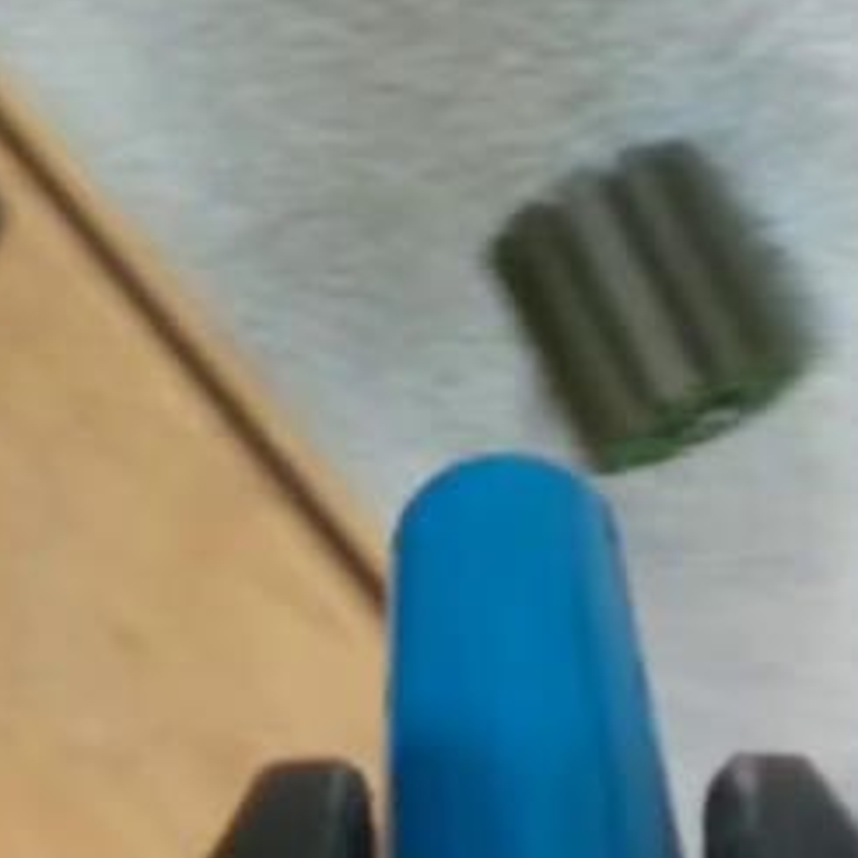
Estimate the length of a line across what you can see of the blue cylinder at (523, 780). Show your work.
Actual size ≈ 1.5 cm
Endpoints: (390, 784), (663, 777)
Apparent size = √((663 − 390)² + (784 − 777)²) = 273 px
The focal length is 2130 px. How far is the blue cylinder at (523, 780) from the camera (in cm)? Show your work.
Depth = focal length × actual size / apparent size = 2130 × 1.5 / 273 = 11.7 cm
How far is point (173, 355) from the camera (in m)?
0.416
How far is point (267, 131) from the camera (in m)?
0.409
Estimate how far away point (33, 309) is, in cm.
43.4
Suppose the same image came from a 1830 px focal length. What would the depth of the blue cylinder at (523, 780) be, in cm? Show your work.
Depth = focal length × actual size / apparent size = 1830 × 1.5 / 273 = 10.1 cm
